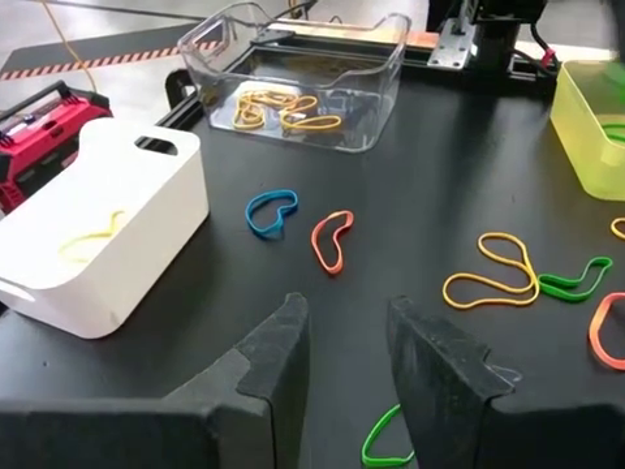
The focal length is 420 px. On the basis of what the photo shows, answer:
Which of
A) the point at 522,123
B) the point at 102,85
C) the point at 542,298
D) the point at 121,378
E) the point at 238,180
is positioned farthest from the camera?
the point at 102,85

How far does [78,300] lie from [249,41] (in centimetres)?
52.9

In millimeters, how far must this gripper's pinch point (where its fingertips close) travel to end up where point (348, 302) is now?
249

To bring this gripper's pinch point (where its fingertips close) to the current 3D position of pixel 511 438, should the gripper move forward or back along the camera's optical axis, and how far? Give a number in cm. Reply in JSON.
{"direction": "back", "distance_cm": 5.8}

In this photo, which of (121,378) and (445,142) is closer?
(121,378)

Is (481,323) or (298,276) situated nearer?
(481,323)

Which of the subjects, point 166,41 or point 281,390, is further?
point 166,41

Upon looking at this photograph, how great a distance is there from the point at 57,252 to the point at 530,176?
1.598ft

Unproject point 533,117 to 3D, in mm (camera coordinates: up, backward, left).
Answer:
(149, -537, -281)

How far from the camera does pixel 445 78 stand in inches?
24.27

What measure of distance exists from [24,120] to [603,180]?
1.752m

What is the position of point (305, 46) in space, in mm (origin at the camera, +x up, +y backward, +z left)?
(312, -701, 12)

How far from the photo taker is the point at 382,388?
11.87 inches

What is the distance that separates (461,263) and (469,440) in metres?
0.334

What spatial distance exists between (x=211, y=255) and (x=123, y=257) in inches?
3.59

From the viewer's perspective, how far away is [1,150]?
136.3cm

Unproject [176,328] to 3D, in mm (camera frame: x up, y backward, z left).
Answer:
(-78, -346, 112)

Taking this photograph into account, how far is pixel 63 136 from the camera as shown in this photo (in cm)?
150.4

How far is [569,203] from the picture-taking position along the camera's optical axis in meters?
0.422

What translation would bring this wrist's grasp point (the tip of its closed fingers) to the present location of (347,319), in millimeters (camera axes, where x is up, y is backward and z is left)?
(-49, -234, -18)

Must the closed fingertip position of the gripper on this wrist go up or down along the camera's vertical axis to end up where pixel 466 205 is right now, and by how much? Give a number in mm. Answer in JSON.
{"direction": "up", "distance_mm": 50}

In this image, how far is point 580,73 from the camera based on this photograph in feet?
1.698

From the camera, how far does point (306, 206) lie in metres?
0.442

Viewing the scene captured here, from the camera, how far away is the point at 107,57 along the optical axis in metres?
2.787

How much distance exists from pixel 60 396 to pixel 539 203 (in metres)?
0.458

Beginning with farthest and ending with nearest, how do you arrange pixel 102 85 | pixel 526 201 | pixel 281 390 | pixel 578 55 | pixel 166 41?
1. pixel 166 41
2. pixel 102 85
3. pixel 578 55
4. pixel 526 201
5. pixel 281 390

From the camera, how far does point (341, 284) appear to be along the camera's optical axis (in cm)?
36.8
